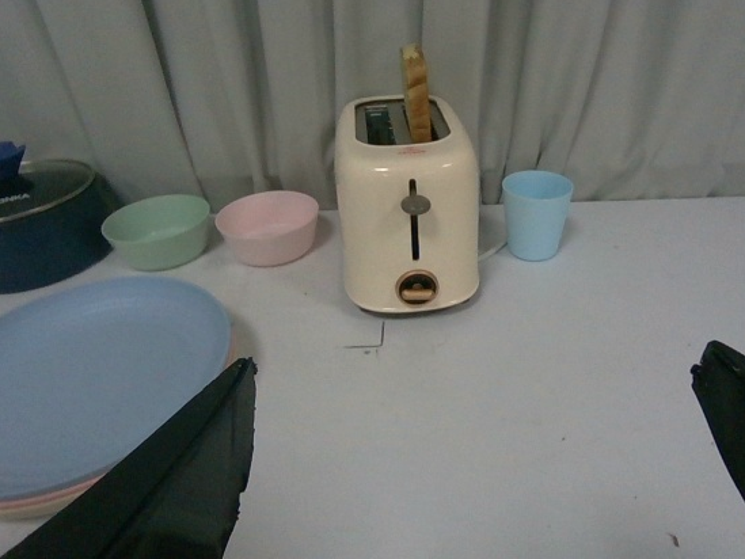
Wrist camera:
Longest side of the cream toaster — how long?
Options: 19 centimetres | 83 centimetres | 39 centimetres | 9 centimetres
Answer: 19 centimetres
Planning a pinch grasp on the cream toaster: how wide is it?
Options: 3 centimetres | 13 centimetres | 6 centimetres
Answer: 13 centimetres
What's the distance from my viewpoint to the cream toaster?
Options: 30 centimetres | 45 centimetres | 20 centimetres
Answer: 45 centimetres
